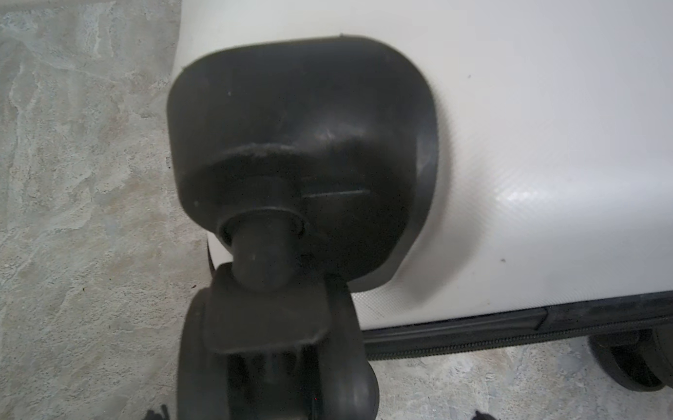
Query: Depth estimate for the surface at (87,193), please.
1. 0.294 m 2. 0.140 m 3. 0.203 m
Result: 1. 0.294 m
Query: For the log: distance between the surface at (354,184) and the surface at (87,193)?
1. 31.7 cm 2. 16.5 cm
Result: 1. 31.7 cm
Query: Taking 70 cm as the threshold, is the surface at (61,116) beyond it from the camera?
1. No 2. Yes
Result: 1. No
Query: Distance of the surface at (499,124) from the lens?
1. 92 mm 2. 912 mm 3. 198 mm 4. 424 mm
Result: 1. 92 mm
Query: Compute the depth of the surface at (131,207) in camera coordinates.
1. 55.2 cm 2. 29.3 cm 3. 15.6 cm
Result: 2. 29.3 cm
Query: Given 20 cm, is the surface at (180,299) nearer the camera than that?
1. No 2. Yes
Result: 1. No
